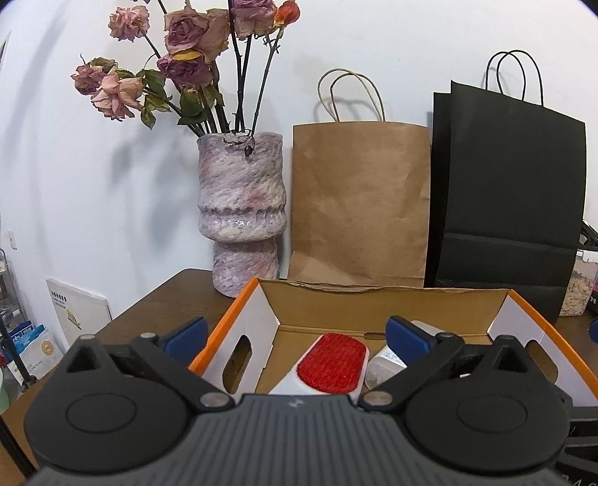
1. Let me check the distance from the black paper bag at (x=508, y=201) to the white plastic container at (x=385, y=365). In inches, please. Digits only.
10.5
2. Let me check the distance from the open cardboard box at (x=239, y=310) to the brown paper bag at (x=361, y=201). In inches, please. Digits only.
8.7
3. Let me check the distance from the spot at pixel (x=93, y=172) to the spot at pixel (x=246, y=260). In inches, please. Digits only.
20.1
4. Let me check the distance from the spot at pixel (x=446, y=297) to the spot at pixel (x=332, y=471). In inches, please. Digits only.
12.1
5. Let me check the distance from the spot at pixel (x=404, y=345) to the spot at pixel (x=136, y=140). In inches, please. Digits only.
24.3
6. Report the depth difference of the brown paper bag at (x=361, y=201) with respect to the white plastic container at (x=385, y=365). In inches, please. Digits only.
6.1
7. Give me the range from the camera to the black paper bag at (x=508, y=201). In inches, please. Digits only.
11.3
